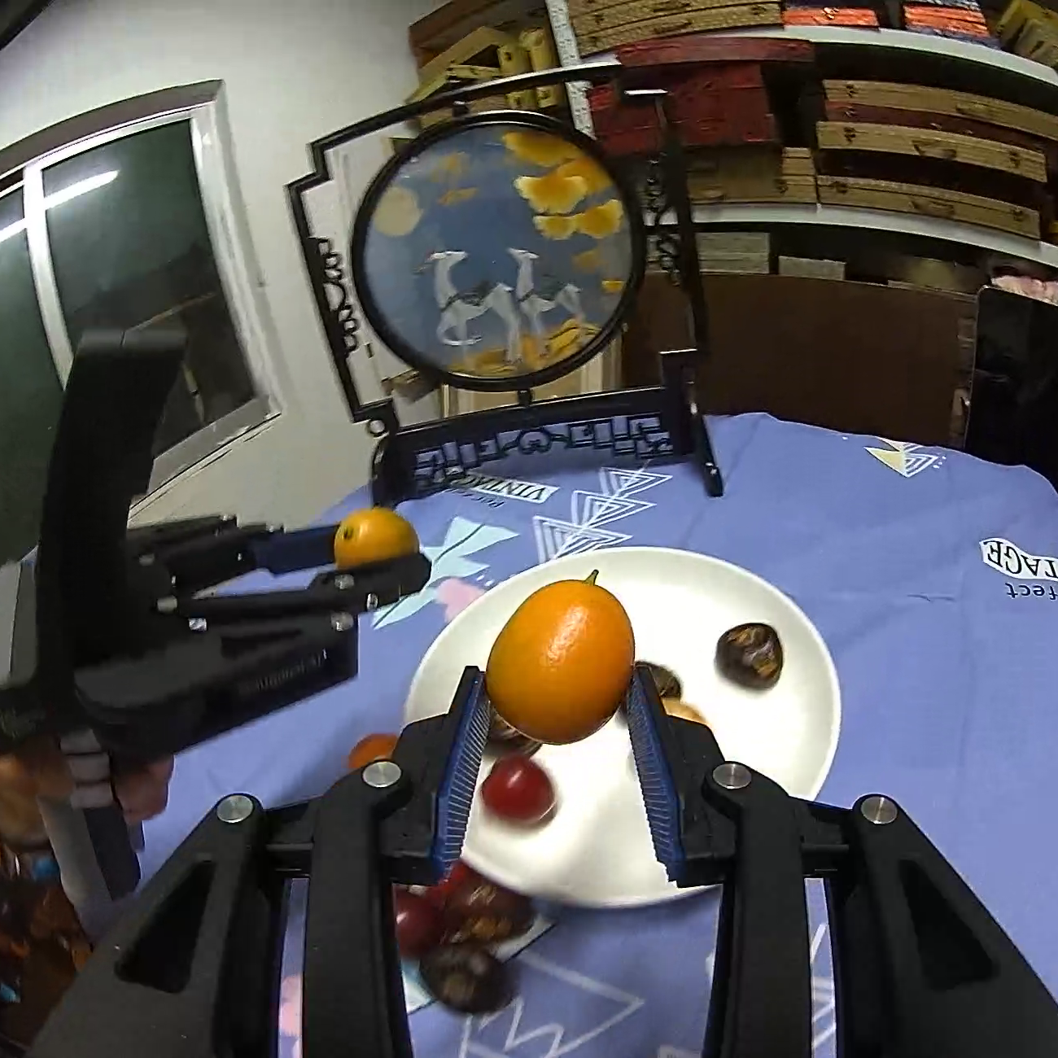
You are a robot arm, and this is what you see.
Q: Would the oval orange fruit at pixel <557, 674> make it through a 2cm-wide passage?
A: no
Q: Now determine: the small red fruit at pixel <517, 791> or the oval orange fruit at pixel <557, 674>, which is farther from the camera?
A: small red fruit
